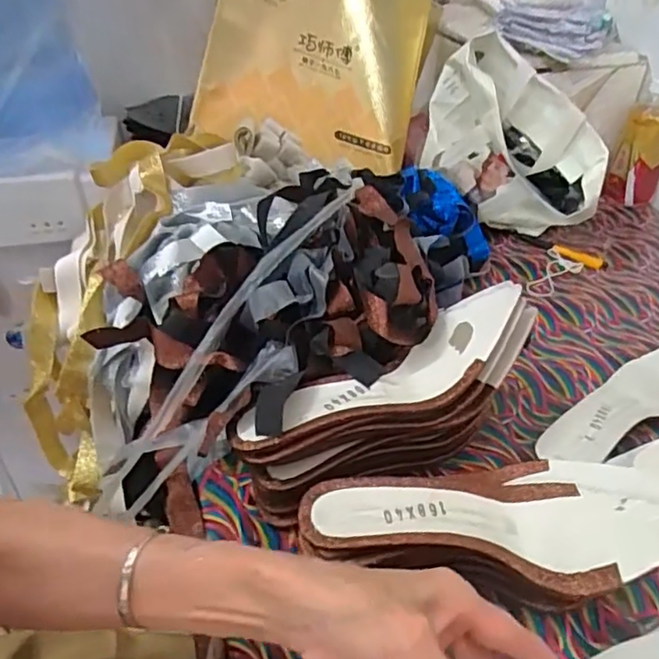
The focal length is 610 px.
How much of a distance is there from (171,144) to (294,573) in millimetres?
530

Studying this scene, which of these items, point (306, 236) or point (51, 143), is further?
point (51, 143)

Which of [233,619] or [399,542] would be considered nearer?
[233,619]

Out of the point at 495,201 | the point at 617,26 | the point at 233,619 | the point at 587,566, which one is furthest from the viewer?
the point at 617,26

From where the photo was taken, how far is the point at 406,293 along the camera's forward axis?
0.47m

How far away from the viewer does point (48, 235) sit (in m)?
0.80

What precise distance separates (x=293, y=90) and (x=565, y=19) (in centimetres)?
40.6

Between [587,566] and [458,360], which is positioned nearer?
[587,566]

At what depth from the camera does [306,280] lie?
0.52 metres

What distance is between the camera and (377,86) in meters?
0.93

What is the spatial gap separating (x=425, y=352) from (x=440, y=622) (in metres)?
0.23

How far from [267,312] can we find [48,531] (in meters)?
0.23

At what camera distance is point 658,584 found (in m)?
0.43

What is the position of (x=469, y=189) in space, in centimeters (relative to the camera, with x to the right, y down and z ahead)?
(20.3, -20.0, 86.2)

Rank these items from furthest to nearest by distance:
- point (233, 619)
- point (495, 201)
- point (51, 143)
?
1. point (495, 201)
2. point (51, 143)
3. point (233, 619)

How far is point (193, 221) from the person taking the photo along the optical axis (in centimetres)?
61.1

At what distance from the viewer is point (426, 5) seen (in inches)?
34.90

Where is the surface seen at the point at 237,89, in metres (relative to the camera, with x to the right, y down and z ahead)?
(-0.139, -0.369, 0.946)

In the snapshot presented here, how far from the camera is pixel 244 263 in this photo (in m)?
0.55

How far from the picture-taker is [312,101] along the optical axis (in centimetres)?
94.2

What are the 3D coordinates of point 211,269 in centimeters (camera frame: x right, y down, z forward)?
(-10.5, -5.4, 55.8)

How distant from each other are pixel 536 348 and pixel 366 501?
329 millimetres

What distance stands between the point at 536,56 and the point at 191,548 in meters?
0.83
